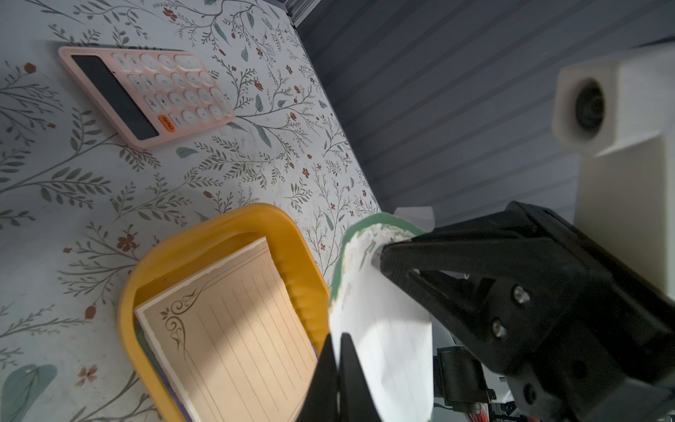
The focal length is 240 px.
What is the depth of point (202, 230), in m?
0.182
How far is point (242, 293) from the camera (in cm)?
24.1
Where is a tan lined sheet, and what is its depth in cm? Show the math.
Position in the image: (230, 345)
Opposite edges: (169, 379), (298, 319)
Size in the image = √((298 − 169)² + (379 − 319)²) = 142 px
Real size ≈ 13.0 cm
Distance from the camera = focal length × real size ÷ size in the image = 240 × 13.0 ÷ 142 = 22.0 cm
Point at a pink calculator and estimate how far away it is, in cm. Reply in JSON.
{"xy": [155, 93], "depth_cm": 23.3}
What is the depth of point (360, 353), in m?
0.121
